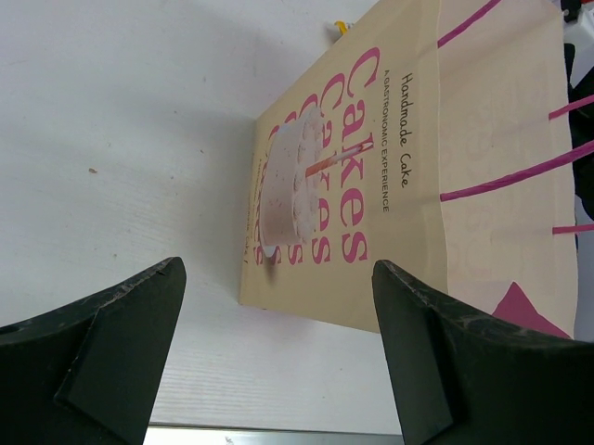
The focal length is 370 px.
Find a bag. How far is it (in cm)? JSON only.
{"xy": [428, 104], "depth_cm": 17.4}
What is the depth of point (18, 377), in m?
0.061
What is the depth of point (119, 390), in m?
0.096
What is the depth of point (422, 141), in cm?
17.3
